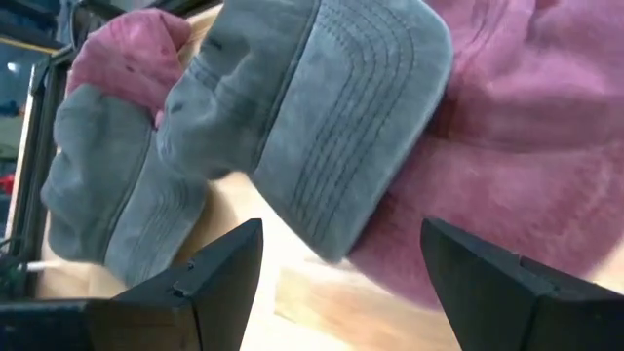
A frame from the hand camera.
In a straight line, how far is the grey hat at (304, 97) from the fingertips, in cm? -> approx 7.4 centimeters
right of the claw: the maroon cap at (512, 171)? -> yes
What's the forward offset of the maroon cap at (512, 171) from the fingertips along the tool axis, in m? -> About 0.024 meters along the axis.
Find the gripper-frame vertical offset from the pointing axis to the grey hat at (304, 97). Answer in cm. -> Go 3.8 centimeters up.
